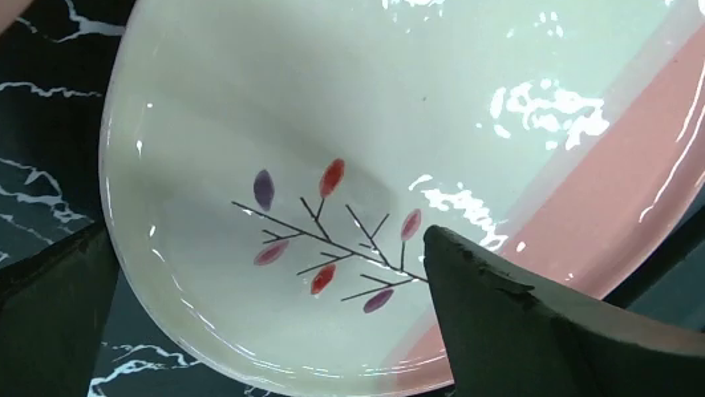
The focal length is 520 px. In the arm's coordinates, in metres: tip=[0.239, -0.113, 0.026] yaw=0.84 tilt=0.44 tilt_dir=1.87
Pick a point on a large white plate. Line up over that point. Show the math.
Large white plate: at (384, 43)
Where the gripper would land: (266, 215)
Gap right in the image ≈ 0.034 m
Gap up in the image ≈ 0.051 m
Image right, in the arm's axes = (cos(yaw), sin(yaw)) = (cos(0.84), sin(0.84)) = (0.667, 0.745)
Image up, in the arm's axes = (-sin(yaw), cos(yaw)) = (-0.745, 0.667)
Move = gap right * image right + gap up * image up = 0.034 * (0.667, 0.745) + 0.051 * (-0.745, 0.667) = (-0.015, 0.059) m
Goal = tip + move = (0.239, -0.113) + (-0.015, 0.059) = (0.224, -0.054) m
Distance to move = sqrt((-0.015)^2 + 0.059^2) = 0.061 m
Lined up before moving (within 0.02 m)? 0.061 >= 0.02, so no
